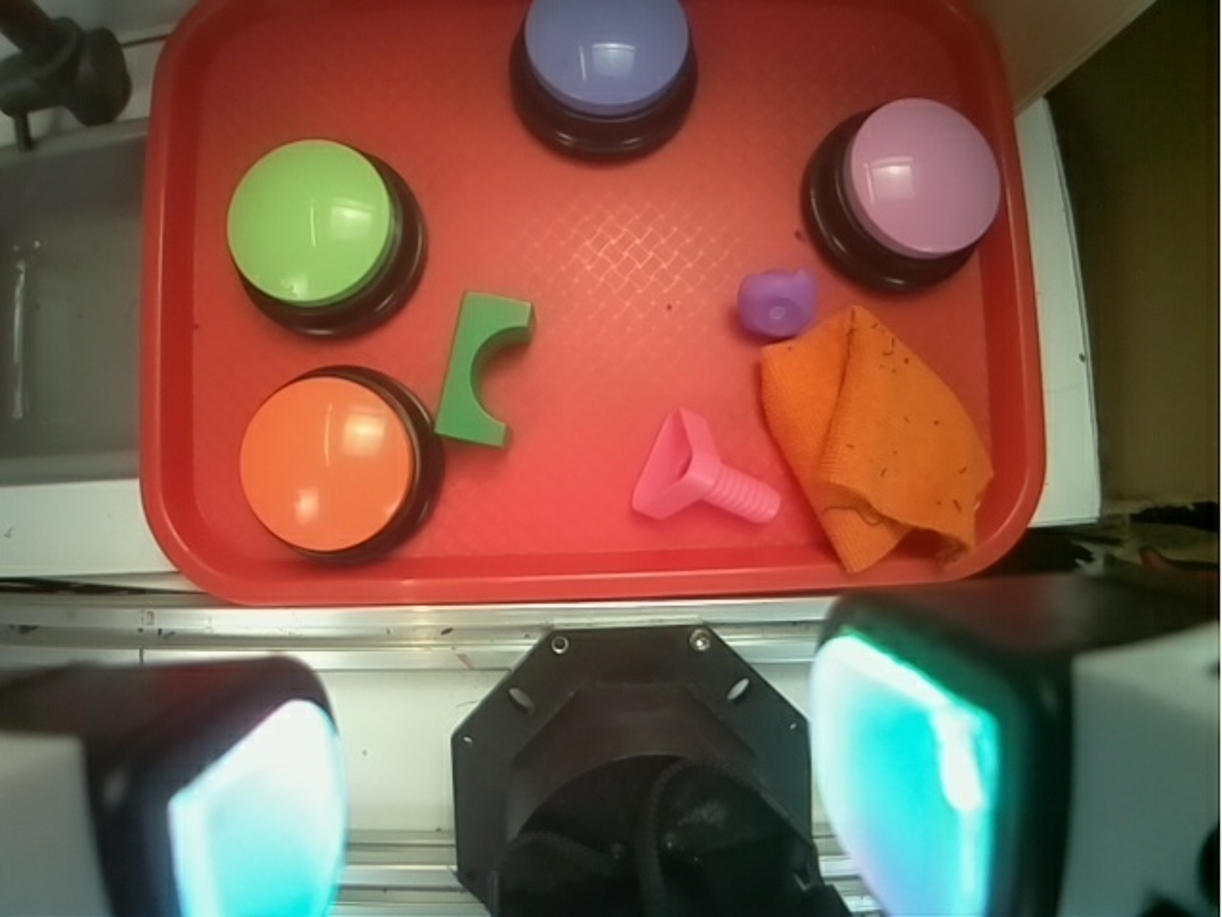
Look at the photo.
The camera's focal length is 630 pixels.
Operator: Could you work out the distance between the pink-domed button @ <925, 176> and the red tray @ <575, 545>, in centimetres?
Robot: 21.8 centimeters.
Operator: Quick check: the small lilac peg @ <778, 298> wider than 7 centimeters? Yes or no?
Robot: No.
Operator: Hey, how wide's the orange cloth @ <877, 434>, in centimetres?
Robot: 8.0 centimeters.
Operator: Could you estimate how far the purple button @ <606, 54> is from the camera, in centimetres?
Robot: 25.8 centimeters.
